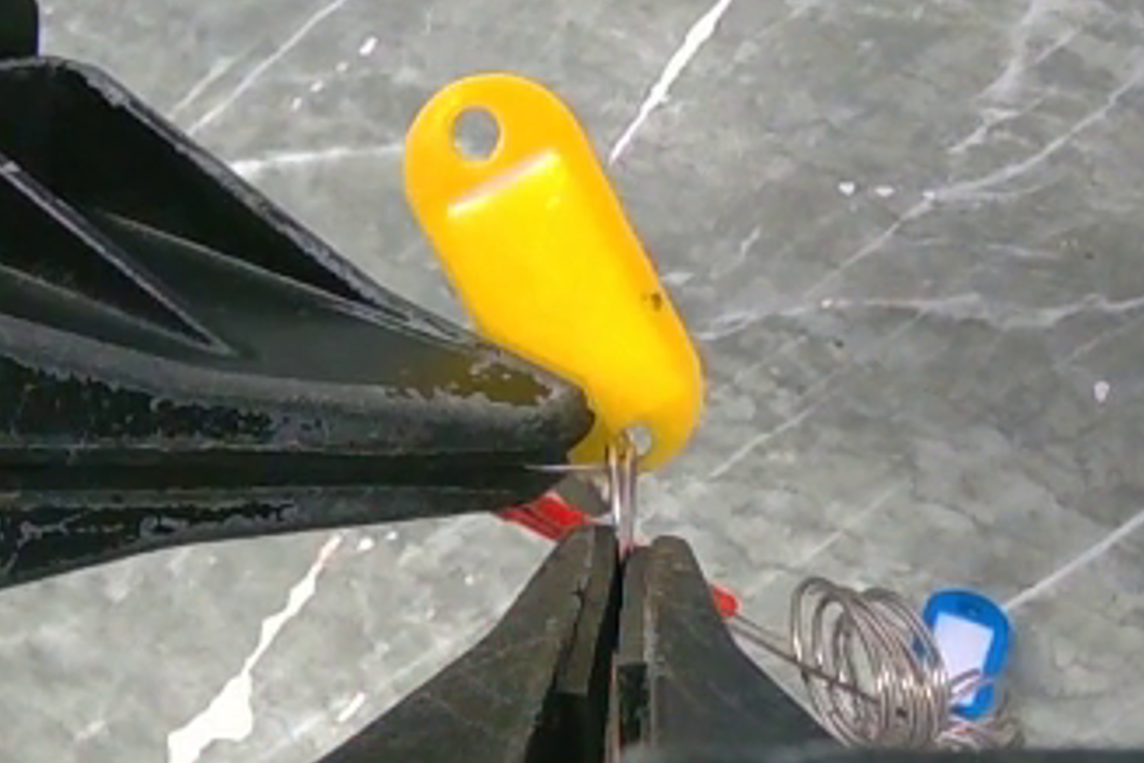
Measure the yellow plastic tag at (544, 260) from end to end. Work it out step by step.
Real span ≈ 4.9 cm
Opposite edges: (453, 85), (652, 466)
Span in pixels = √((652 − 453)² + (466 − 85)²) = 430 px
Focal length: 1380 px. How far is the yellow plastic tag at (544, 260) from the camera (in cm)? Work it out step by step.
Depth = focal length × real span ÷ span in pixels = 1380 × 4.9 ÷ 430 = 15.7 cm
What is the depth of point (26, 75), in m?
0.160
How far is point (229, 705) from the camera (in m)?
0.407
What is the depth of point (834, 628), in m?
0.363
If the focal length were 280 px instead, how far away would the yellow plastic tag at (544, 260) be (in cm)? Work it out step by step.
Depth = focal length × real span ÷ span in pixels = 280 × 4.9 ÷ 430 = 3.2 cm
